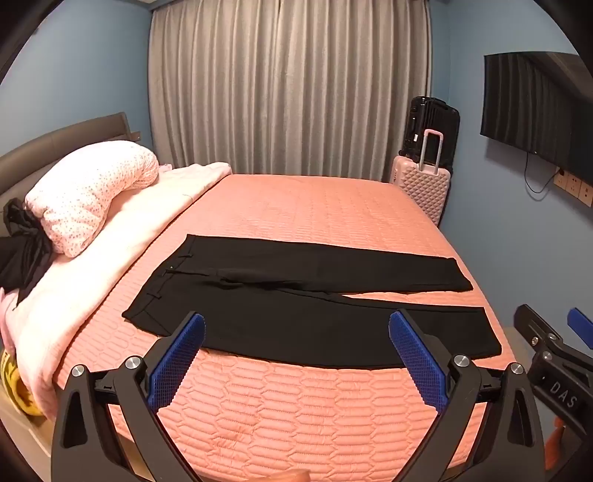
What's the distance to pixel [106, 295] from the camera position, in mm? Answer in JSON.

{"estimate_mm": 474}

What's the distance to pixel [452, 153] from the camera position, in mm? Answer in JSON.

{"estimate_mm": 1286}

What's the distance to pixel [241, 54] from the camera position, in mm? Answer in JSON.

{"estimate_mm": 1299}

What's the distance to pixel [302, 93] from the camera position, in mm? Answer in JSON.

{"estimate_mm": 1425}

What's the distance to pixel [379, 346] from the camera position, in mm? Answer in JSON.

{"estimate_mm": 414}

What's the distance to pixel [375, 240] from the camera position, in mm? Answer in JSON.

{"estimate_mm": 775}

